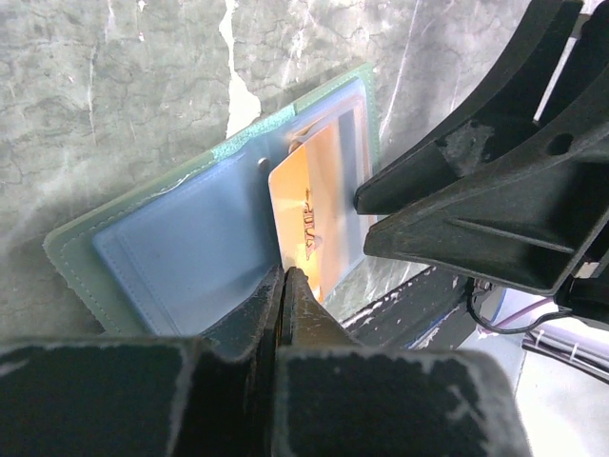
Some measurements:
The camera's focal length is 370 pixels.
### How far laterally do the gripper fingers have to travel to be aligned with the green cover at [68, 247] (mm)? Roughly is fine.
73 millimetres to the left.

